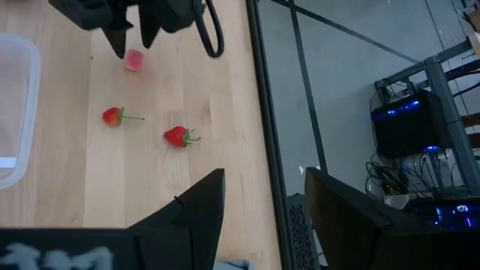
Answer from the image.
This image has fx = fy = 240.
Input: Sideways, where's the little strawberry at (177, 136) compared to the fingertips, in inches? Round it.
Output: left: 4 inches
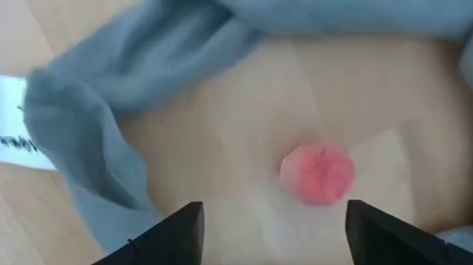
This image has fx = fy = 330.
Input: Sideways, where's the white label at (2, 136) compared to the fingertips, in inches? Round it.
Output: left: 4 inches
